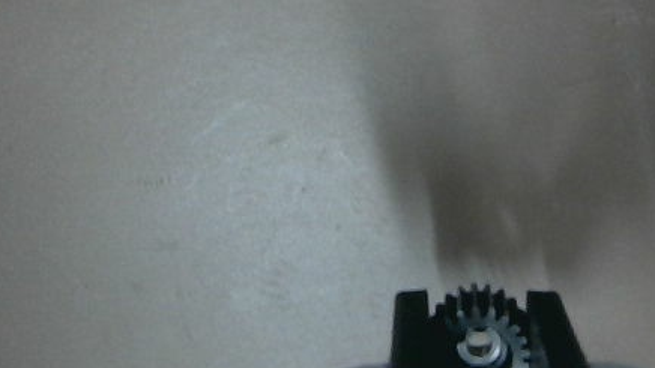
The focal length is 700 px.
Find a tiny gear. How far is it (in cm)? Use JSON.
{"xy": [487, 355], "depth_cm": 14.8}
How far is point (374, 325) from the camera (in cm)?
18.4
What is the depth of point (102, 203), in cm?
18.3
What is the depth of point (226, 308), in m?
0.185
